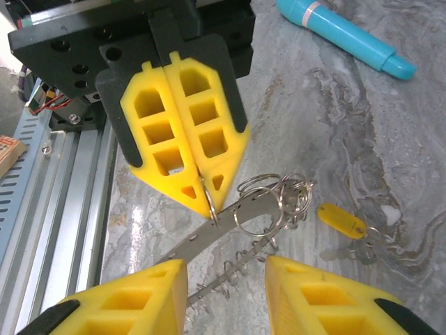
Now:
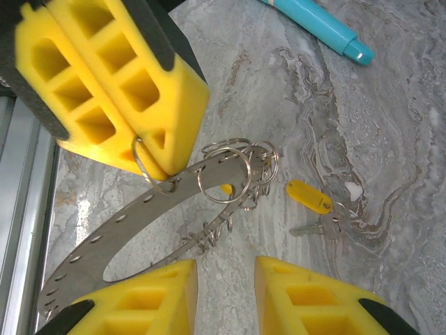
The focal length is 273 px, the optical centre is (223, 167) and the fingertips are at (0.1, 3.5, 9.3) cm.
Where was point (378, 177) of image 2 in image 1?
[419, 200]
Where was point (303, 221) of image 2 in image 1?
[334, 246]
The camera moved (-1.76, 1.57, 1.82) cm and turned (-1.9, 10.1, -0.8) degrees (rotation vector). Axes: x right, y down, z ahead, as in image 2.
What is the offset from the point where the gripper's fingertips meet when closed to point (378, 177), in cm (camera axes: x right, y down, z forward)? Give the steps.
Match in image 1: (419, 200)
Lens distortion: small
With the camera's turn undone = (419, 200) rotated by (1.9, -10.1, 0.8) degrees = (353, 190)
Disparity in x = 353 - 378 = -25 px
Pixels from centre = 353 - 223 = 130 px
Depth = (focal length * move right - pixels from centre * move ahead) / disparity = (273 * (-1.76) - 130 * 1.82) / (-25) = (-480.48 - 236.6) / (-25) = -717.08 / (-25) = 28.7 cm
Right of the camera = (x - centre x) * depth / focal length = (378 - 223) * 28.7 / 273 = 16.3 cm
Down from the camera = (y - centre y) * depth / focal length = (177 - 167) * 28.7 / 273 = 1.1 cm
Offset = (right, down, depth) - fingertips = (16.3, 1.1, 28.7) - (0.1, 3.5, 9.3) = (16.2, -2.4, 19.4) cm
Between the fingers? no
